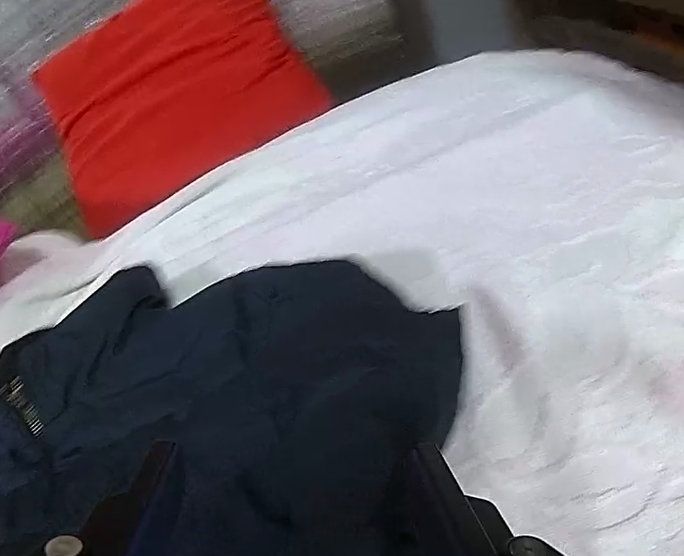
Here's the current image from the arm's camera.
Q: what depth is the bedspread at (648, 274) at
Not visible? Then just say "None".
A: 22.5cm
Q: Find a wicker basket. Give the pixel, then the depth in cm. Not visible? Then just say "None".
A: None
